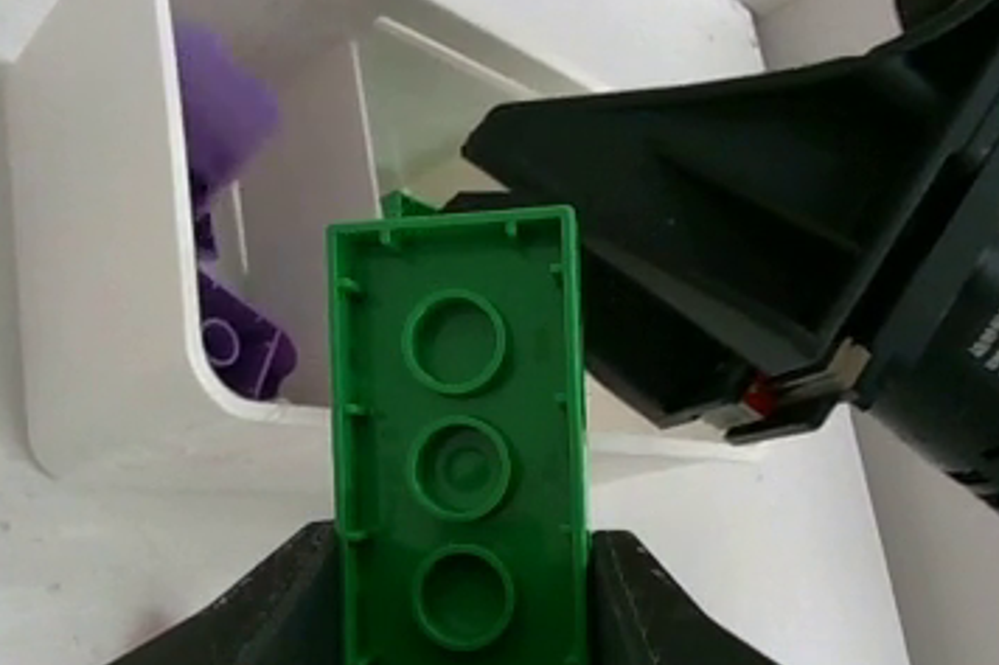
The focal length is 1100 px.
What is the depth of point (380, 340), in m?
0.14
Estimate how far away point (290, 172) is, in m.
0.35
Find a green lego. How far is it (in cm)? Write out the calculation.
Pixel: (458, 450)
Endpoints: (338, 472), (584, 465)
Size in the image = √((584 - 338)² + (472 - 465)²) = 246 px
Real size ≈ 3.1 cm
Depth = focal length × real size / size in the image = 1100 × 3.1 / 246 = 13.9 cm
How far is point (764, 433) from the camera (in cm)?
25.8
